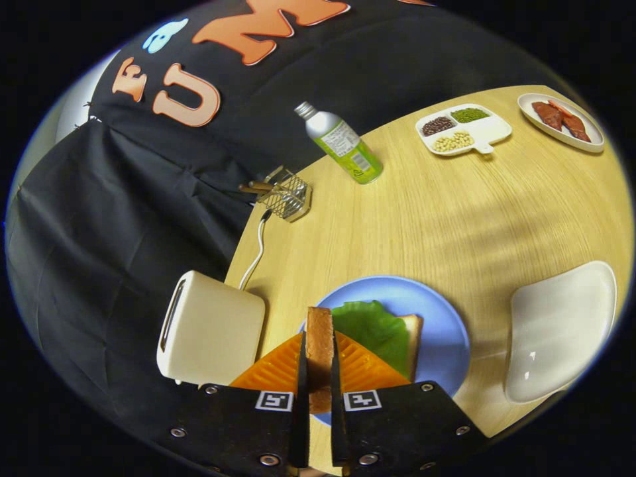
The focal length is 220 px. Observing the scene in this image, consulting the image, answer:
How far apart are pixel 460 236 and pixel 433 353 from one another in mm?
145

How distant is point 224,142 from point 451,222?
35.37 inches

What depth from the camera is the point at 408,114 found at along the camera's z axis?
0.456 meters

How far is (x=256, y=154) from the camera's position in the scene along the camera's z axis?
2.687 ft

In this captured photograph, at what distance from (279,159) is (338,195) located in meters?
0.509

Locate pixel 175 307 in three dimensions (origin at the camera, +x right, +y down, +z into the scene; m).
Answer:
(-0.237, 0.129, 0.288)

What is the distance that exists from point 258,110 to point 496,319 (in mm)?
802

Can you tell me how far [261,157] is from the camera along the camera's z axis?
2.737 ft

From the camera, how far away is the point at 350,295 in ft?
0.815

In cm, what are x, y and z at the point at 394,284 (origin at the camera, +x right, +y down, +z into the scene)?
(7.9, 5.4, 21.1)

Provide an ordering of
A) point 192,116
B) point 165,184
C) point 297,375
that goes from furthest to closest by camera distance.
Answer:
point 165,184
point 192,116
point 297,375

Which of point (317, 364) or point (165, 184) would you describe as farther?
point (165, 184)

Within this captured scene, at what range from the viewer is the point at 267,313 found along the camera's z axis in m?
0.383

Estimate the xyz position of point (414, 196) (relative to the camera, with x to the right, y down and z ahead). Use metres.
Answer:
(0.139, -0.071, 0.288)

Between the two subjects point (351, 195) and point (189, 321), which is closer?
point (189, 321)

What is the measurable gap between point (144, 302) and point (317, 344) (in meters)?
0.902

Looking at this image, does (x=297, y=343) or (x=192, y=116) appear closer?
(x=297, y=343)

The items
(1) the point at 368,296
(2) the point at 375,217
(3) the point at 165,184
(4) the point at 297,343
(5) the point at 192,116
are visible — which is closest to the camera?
(4) the point at 297,343

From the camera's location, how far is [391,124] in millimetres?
454

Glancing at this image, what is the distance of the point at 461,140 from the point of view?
25.1 cm

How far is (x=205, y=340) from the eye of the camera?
0.260 metres

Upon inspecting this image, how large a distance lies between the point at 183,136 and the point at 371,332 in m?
1.082

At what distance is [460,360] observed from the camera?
12.4 cm
